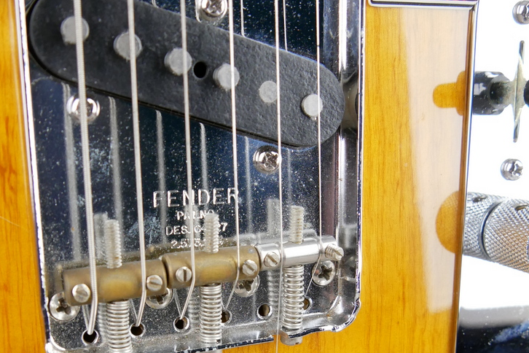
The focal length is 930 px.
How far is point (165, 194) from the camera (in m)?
0.20
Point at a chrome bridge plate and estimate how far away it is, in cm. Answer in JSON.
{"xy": [209, 165], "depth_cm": 20.5}
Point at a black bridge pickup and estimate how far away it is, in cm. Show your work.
Position in the image: (202, 68)
Opposite edges: (31, 18), (341, 115)
Size in the image = √((341 - 31)² + (115 - 18)²) = 325 px
True size ≈ 6.8 cm
Depth = focal length · true size / size in the image = 930 · 6.8 / 325 = 19.5 cm
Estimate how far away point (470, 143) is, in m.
0.24
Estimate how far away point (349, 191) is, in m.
0.22
